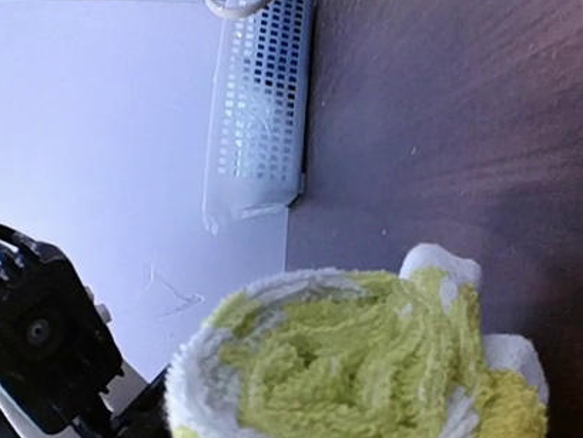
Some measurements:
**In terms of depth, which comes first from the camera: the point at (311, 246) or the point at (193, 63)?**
point at (311, 246)

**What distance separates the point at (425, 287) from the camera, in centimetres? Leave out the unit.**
8.8

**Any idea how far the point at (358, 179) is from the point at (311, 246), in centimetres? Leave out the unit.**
18.0

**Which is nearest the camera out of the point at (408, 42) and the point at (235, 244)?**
point at (408, 42)

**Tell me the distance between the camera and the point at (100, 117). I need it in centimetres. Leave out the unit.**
75.0

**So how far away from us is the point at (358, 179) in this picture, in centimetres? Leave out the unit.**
27.7

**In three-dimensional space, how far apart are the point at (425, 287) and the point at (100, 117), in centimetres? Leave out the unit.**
76.7

